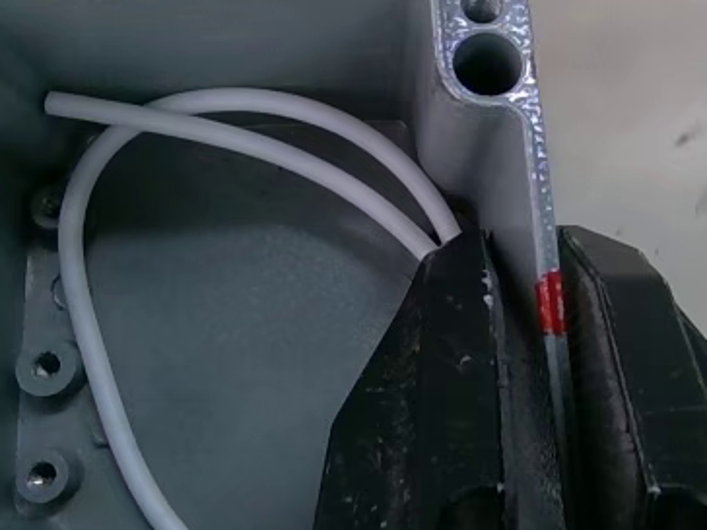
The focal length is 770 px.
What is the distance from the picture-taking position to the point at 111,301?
0.111 m

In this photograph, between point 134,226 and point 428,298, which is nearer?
point 428,298

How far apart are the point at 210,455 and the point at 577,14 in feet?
0.293

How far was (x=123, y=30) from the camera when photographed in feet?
0.294

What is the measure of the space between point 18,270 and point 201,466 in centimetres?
3.6

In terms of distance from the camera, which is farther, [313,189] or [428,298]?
[313,189]

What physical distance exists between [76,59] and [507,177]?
54 mm

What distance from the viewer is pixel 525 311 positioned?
84 mm

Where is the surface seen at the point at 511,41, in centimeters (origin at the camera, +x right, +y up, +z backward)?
(1.7, 2.4, -8.0)

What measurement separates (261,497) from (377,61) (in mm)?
59

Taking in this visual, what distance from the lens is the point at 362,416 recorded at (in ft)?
0.220

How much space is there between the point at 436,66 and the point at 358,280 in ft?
0.119

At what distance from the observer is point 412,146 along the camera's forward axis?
110 mm

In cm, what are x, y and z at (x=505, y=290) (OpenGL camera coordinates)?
(1.8, -0.3, -9.1)

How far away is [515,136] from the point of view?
0.081 metres

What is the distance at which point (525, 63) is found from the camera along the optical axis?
0.263ft

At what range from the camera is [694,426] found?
0.061 m

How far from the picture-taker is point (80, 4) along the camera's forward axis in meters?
0.085

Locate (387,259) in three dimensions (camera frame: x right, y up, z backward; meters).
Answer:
(0.005, 0.001, -0.108)

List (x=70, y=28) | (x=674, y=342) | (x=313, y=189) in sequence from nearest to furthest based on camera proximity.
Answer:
1. (x=674, y=342)
2. (x=70, y=28)
3. (x=313, y=189)

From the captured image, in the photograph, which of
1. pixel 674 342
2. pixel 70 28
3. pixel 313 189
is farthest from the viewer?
pixel 313 189

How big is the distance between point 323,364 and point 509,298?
0.030 metres

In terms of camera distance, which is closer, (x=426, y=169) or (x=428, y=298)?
(x=428, y=298)
